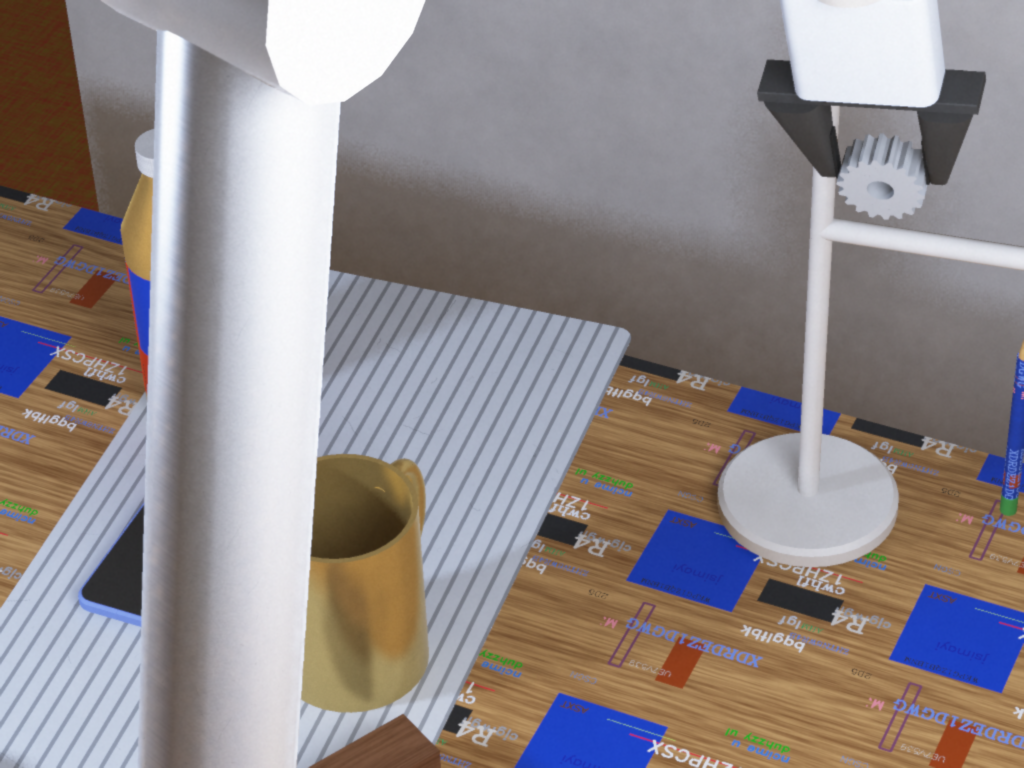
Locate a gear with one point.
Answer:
(883,176)

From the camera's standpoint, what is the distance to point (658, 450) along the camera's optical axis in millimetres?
1654

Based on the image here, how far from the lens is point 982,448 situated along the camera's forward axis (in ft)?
6.80

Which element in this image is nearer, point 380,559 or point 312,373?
point 312,373

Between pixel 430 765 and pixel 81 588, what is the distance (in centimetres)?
24.6

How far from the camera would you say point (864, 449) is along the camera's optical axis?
1.63m

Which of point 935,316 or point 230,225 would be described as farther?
point 935,316

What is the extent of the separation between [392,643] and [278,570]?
0.54 meters

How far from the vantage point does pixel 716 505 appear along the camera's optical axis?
1617mm

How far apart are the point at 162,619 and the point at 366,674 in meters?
0.53

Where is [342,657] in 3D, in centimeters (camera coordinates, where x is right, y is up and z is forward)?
(-8.8, -14.2, 147.8)

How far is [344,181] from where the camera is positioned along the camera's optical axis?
2182mm

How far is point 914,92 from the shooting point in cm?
118.9

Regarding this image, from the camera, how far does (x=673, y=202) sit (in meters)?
2.05

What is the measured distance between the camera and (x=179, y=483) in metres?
0.93

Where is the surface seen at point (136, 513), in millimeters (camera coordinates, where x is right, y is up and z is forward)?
(-214, -74, 1616)

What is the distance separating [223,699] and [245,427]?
0.370 ft

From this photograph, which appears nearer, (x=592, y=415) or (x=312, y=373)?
(x=312, y=373)
